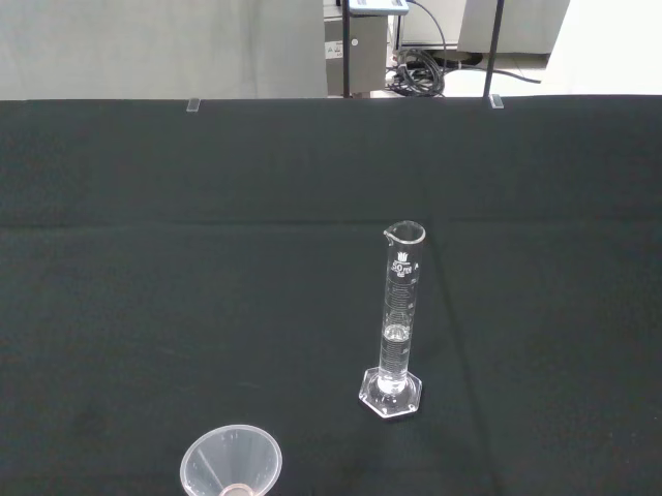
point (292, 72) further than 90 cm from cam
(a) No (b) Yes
(b) Yes
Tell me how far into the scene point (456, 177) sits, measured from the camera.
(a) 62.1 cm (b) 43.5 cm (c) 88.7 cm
(c) 88.7 cm
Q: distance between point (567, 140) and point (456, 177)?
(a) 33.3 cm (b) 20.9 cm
(b) 20.9 cm
